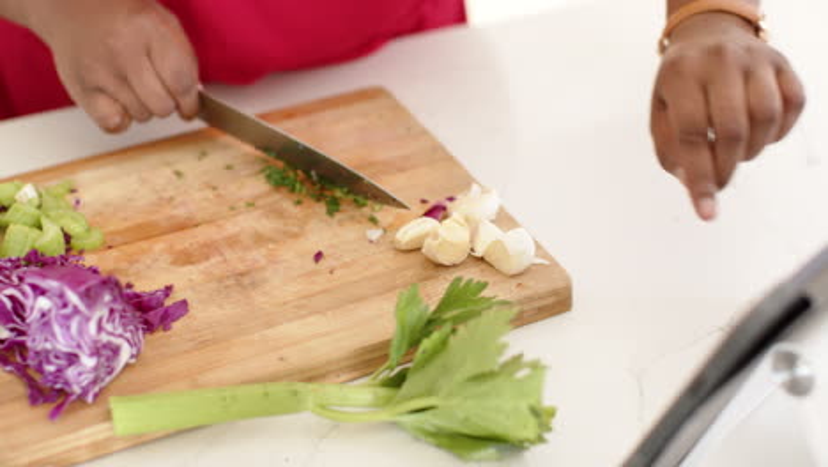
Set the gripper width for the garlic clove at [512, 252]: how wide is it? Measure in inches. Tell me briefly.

Width-wise, the garlic clove at [512, 252] comes in at 1.1 inches.

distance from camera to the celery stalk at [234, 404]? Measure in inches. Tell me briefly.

The estimated depth of the celery stalk at [234, 404] from the camera is 35.8 inches.

